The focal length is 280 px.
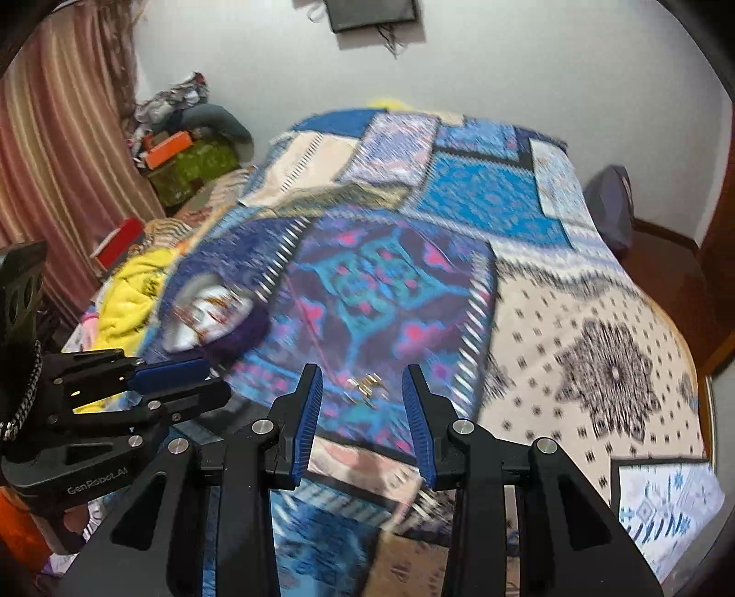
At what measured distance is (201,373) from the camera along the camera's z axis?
160 millimetres

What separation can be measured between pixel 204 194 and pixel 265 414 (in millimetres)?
1158

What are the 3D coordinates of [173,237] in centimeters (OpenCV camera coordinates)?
(-61.3, -22.2, 78.1)

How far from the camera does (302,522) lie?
13.3cm

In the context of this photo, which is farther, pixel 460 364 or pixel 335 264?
pixel 335 264

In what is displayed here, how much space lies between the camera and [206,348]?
21.1cm

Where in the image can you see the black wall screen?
(371,13)

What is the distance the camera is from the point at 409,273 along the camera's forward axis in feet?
0.820

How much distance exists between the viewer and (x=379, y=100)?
113.2cm

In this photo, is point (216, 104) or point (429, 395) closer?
point (429, 395)

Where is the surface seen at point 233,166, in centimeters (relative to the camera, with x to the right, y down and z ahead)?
(-80.8, -88.4, 155.2)

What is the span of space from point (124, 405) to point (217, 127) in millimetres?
1655

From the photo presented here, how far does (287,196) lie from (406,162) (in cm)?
25.2

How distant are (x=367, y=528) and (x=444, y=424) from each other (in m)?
0.118

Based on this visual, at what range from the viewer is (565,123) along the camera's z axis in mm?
853

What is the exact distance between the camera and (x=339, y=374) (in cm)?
21.8

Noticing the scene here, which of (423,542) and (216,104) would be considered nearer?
(423,542)

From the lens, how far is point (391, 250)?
0.890 ft
